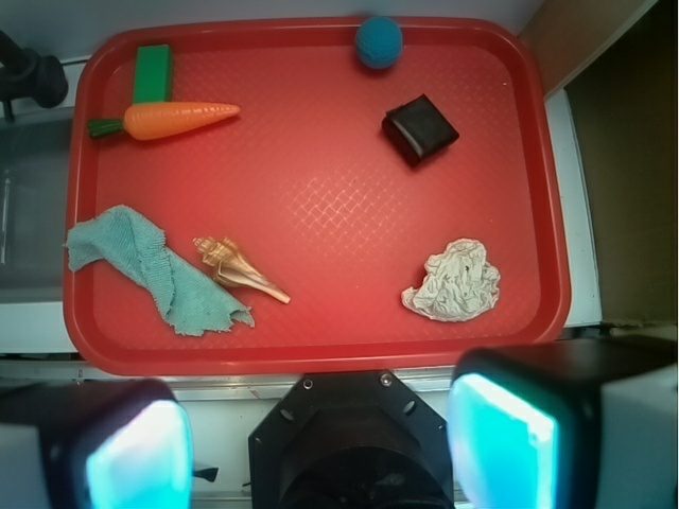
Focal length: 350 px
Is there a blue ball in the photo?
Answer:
Yes, there is.
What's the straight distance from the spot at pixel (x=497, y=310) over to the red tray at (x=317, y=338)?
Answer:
5.9 inches
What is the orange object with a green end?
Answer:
A toy carrot.
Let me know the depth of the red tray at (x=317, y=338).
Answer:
11.1 inches
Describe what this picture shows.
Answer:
A red tray seen from above holds a carrot, a green block, a blue ball, a dark block, a teal cloth, a seashell and a crumpled pale piece of material, with parts of a gripper at the bottom edge.
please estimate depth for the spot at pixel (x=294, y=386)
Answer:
10.5 inches
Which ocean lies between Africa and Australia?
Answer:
The Indian Ocean lies between Africa and Australia.
